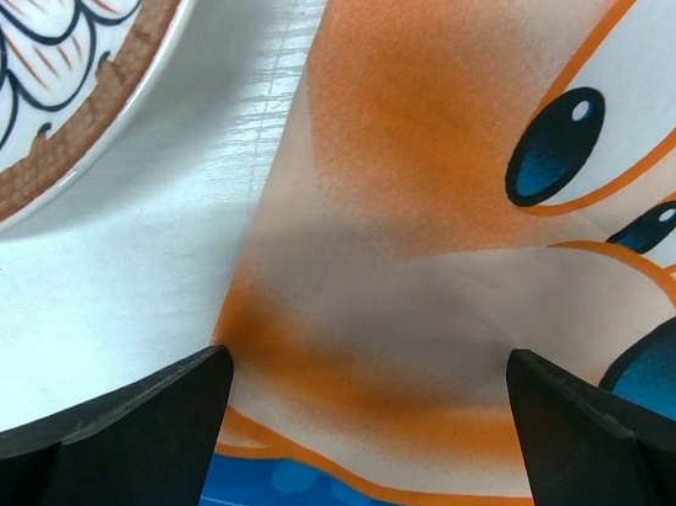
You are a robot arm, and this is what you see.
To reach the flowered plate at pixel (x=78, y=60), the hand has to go left.
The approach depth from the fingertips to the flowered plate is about 2 cm.
